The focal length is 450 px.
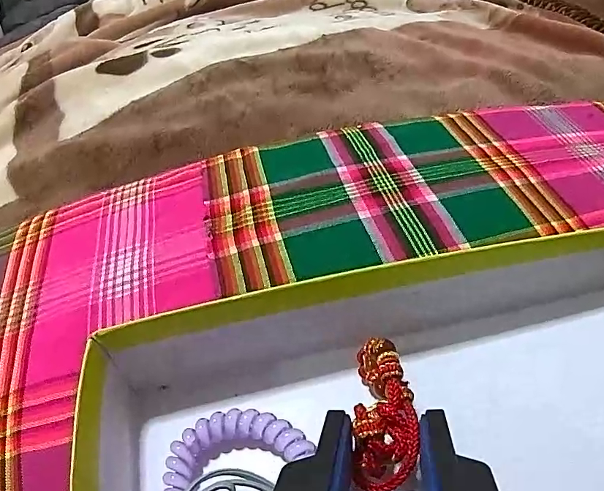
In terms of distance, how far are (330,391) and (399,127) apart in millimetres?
180

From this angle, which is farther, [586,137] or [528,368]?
[586,137]

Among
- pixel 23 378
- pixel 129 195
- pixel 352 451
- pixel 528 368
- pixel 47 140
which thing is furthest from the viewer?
pixel 47 140

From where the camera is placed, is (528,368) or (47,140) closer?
(528,368)

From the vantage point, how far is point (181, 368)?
0.465ft

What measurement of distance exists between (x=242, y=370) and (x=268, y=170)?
126mm

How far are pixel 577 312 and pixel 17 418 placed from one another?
231 millimetres

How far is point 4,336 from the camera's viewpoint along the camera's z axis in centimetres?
18.2

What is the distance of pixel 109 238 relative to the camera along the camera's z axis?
0.718 ft

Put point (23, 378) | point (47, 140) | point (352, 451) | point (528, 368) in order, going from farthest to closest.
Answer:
point (47, 140) → point (23, 378) → point (528, 368) → point (352, 451)

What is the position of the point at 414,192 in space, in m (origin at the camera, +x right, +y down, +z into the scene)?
(0.055, -0.027, 0.215)

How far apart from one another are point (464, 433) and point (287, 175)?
15.7 cm

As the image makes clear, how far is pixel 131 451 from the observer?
0.13 m

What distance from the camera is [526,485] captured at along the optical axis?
0.356 feet

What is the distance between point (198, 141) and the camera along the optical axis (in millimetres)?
404

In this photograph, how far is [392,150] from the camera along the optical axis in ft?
0.81

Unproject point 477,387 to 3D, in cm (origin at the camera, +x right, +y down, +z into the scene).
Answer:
(5.8, 4.7, 13.6)

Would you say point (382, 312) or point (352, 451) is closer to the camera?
point (352, 451)

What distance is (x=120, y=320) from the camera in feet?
0.59

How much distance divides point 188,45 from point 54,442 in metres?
0.57

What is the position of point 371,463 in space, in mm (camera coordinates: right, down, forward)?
(18, 60, 113)

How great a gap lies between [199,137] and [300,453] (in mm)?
343

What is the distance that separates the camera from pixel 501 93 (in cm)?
41.7
